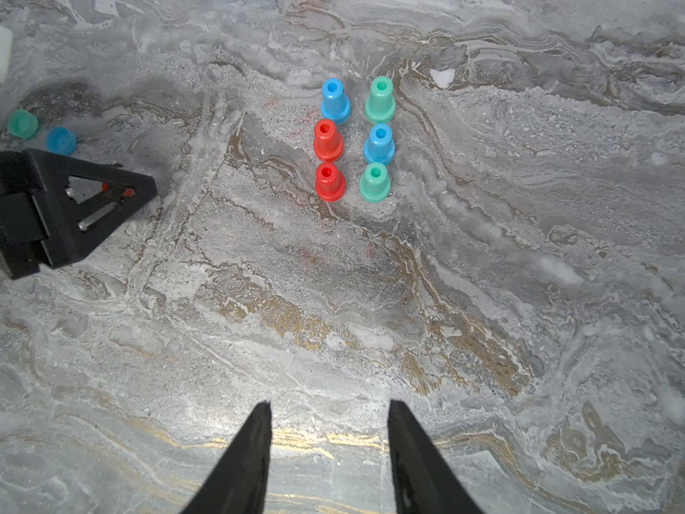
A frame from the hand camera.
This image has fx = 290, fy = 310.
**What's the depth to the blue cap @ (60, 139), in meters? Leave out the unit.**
0.276

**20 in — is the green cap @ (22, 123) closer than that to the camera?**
yes

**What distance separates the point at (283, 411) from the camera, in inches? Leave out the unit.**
9.4

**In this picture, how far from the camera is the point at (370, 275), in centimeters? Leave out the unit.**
24.7

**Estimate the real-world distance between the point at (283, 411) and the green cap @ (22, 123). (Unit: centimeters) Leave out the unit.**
36.6

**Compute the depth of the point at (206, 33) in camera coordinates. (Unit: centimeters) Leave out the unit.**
28.5

